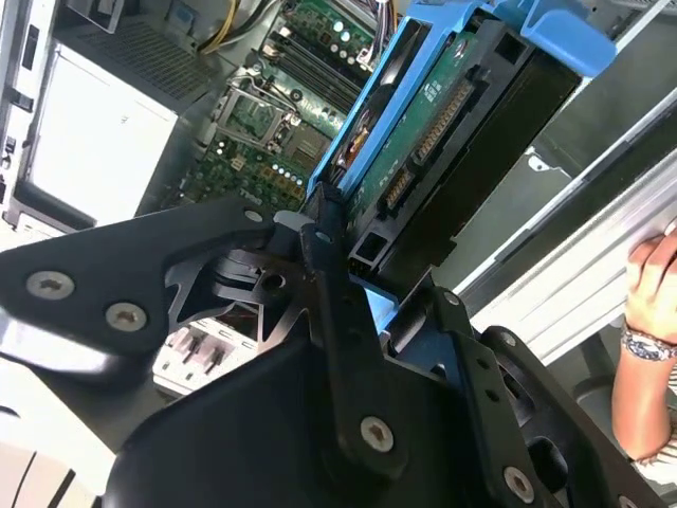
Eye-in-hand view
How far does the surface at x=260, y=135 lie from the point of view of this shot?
41.3 cm
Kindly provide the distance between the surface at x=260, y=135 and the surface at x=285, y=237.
32.4 cm
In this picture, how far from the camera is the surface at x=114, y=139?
28.1 cm
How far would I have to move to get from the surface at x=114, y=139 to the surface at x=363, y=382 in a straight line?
27.8 cm
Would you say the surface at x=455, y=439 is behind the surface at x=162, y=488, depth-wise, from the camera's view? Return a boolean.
True
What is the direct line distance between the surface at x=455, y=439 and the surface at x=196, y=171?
42.3 cm
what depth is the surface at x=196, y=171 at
44.5 cm
